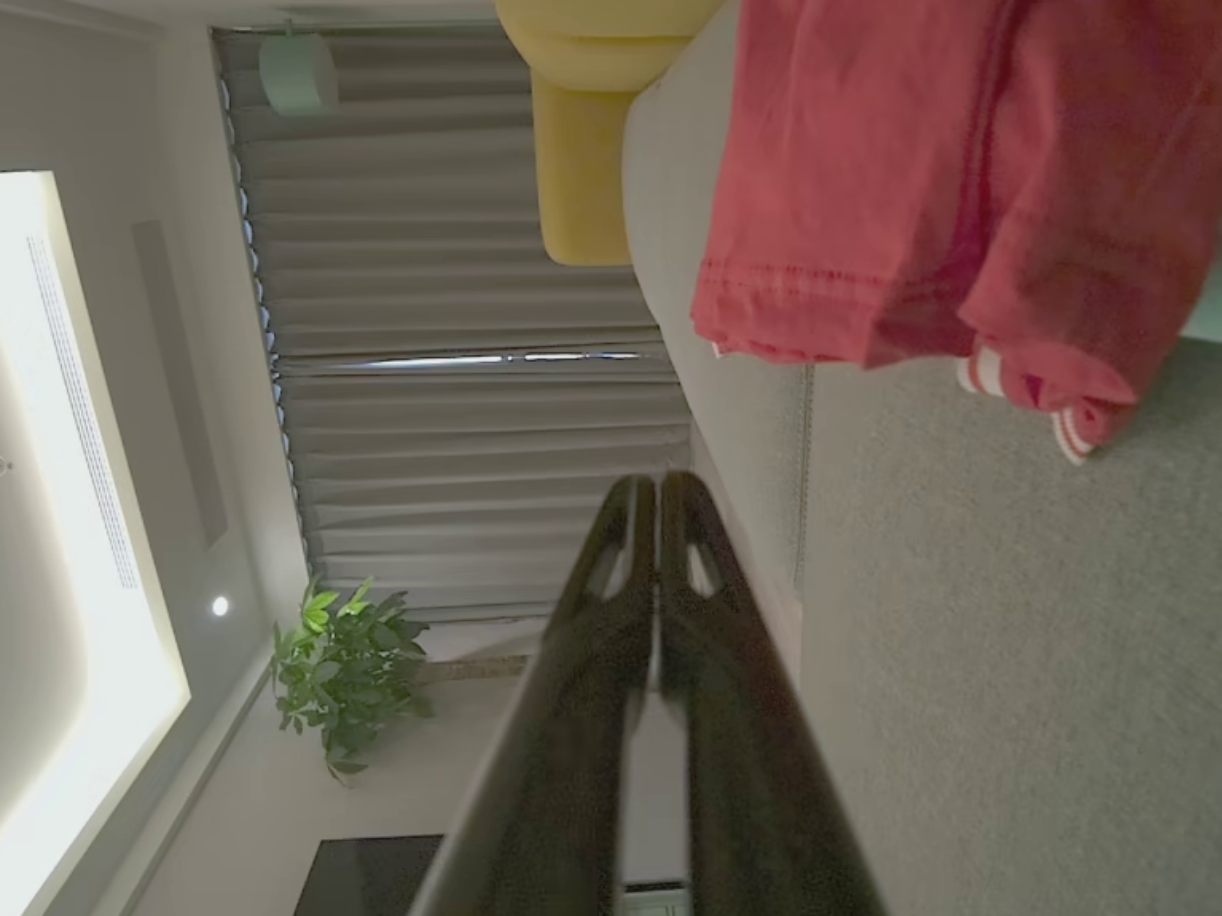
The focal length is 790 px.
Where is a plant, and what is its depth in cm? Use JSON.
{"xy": [348, 653], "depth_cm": 344.4}
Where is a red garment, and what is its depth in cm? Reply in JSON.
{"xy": [1026, 8], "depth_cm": 11.6}
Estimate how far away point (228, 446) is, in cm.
384.3
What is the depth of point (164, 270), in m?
3.343
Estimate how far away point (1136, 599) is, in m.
0.160
